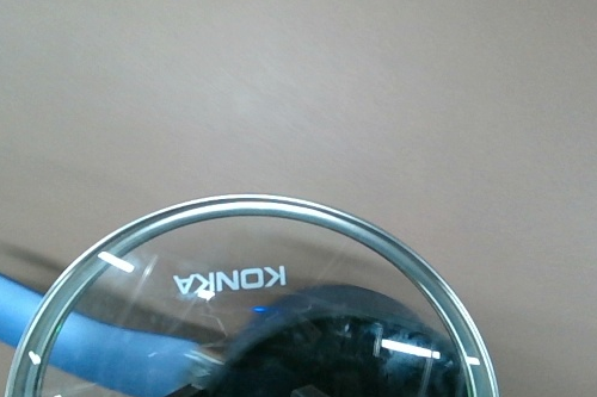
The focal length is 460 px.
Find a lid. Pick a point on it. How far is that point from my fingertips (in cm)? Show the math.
Where the fingertips would meet: pixel (252, 388), depth ≈ 16.4 cm
Lid: pixel (250, 298), depth ≈ 16.3 cm
Ahead = object depth − fingertip depth = 16.3 − 16.4 = -0.1 cm
Right of the fingertips ≈ -0.1 cm
Down from the fingertips ≈ -3.2 cm
Total distance = √(ahead² + right² + down²) = √((-0.1)² + (-0.1)² + (-3.2)²) = 3.2 cm
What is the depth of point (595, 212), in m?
0.302
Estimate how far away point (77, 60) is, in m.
0.304
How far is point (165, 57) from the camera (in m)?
0.302
